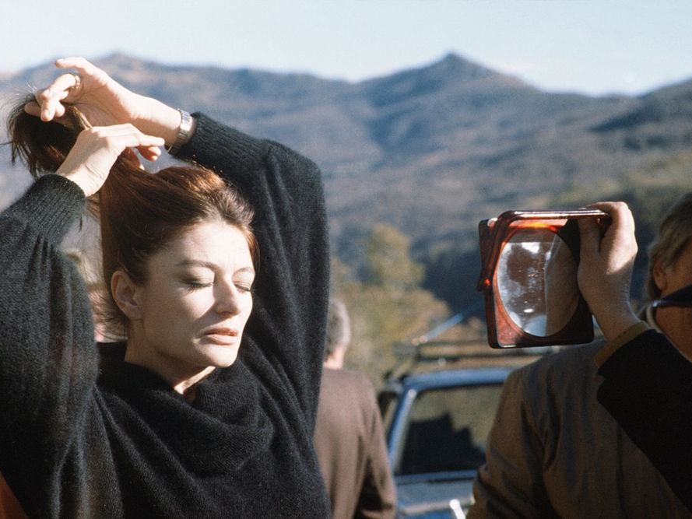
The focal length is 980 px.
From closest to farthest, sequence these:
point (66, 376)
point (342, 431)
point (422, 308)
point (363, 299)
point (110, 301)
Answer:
point (66, 376), point (110, 301), point (342, 431), point (363, 299), point (422, 308)

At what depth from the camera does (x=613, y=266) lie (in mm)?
1873

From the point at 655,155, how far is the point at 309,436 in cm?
6683

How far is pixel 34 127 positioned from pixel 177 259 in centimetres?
45

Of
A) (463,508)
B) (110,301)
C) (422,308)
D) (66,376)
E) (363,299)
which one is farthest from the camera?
(422,308)

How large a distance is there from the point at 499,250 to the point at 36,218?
877mm

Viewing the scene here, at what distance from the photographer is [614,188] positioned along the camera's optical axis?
47.5 meters

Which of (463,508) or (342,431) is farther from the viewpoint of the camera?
(463,508)

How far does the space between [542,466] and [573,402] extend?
18 cm

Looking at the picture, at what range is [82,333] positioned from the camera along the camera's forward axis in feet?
6.01

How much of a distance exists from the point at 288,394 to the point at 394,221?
72.2 m

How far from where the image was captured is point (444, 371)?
5561 mm

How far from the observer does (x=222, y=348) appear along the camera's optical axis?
6.99ft

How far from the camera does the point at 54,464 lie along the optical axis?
1.80 m

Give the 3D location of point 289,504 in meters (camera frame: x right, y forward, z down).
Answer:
(-0.12, 2.15, 0.54)

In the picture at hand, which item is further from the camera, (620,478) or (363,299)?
(363,299)

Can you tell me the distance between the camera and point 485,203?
71412 mm

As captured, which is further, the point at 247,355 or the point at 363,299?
the point at 363,299

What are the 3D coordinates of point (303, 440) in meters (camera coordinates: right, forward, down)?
(-0.10, 2.29, 0.42)

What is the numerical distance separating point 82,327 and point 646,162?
6469 centimetres

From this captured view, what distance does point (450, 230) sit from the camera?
6890cm

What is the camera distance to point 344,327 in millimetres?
4277

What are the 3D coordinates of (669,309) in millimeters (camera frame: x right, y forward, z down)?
(835, 2536, 128)
